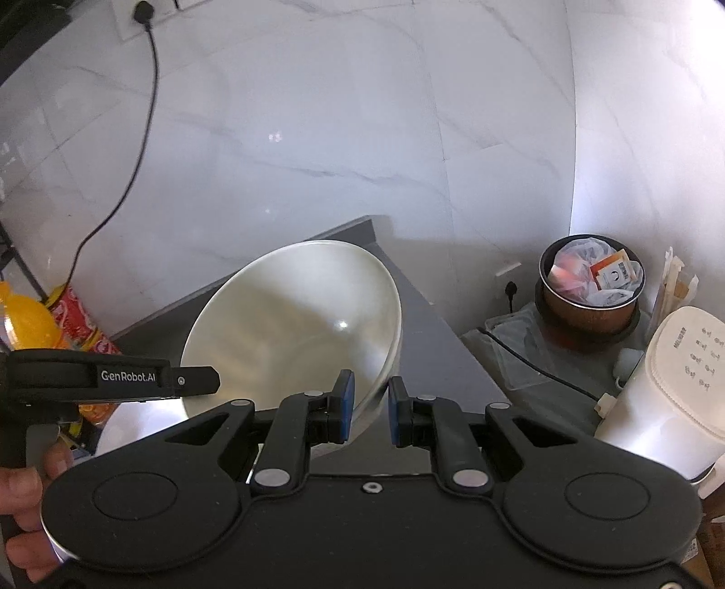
Input: What's the depth of the bin at (589,290) in this frame?
Output: ~54.4 centimetres.
Input: I'm trying to tell which is farther from the camera, the surface at (504,290) or the surface at (205,231).
Output: The surface at (504,290).
Input: Give me the range from the camera to the surface at (560,118).
Output: ~59.4 centimetres.
Input: Say whether the surface at (254,130) is located less than 62 centimetres from the camera that shot this.
Output: Yes.
Input: What's the camera's distance to the surface at (556,137)?
Output: ~62.1 centimetres.
Input: Please determine whether the surface at (285,121) is closer to the camera than the surface at (516,379).
Output: Yes.
